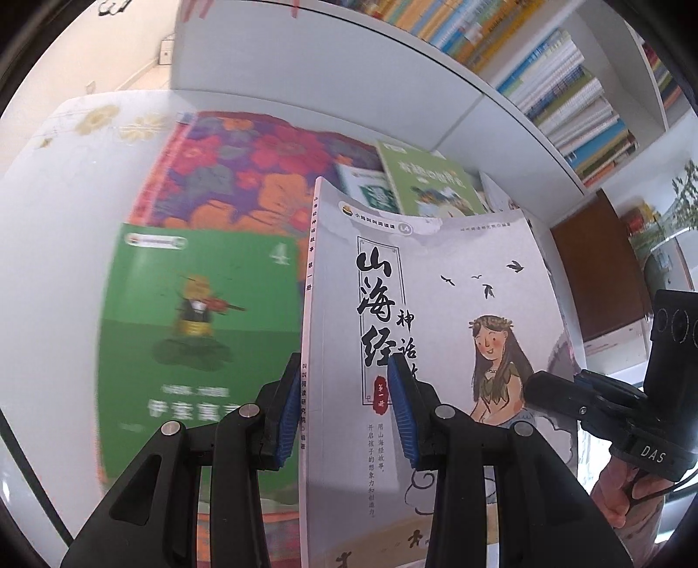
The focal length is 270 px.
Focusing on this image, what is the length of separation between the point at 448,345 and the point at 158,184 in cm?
29.4

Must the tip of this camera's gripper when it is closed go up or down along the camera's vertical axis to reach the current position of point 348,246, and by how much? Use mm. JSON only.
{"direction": "up", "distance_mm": 60}

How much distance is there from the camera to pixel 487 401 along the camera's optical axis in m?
0.13

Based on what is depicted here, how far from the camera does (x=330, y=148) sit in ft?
1.06

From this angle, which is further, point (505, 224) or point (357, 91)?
point (357, 91)

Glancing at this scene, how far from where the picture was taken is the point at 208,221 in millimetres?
218

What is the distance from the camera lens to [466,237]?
174mm

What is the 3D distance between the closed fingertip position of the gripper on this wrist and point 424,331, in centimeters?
4.9

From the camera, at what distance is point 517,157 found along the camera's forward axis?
449 mm

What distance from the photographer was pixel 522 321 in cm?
14.0

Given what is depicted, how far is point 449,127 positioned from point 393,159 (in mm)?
195

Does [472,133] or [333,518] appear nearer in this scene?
[333,518]

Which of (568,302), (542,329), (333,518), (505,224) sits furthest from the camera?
(568,302)

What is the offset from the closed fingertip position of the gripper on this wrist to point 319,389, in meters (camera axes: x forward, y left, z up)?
(-0.022, 0.011, -0.007)

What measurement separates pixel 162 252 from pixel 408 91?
42.2 cm

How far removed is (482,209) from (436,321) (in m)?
0.31

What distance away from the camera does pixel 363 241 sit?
155mm

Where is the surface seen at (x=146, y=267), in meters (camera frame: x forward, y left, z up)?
(0.172, 0.160, 0.020)

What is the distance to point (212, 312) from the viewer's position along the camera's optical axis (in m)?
0.19

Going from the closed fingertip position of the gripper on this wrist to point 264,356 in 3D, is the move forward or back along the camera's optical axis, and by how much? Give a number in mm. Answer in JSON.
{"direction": "forward", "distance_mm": 62}

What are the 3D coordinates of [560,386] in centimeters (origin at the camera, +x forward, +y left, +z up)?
(10.5, -11.8, -5.2)

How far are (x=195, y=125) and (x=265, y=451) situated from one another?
1.173ft

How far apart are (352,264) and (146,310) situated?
158mm

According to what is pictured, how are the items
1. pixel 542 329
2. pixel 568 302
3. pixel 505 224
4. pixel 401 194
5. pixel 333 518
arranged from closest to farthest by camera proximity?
pixel 333 518, pixel 542 329, pixel 505 224, pixel 401 194, pixel 568 302

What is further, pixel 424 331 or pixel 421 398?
pixel 424 331

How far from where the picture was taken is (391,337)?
5.44 inches

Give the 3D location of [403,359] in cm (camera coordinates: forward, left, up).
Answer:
(11.2, -2.5, -2.9)
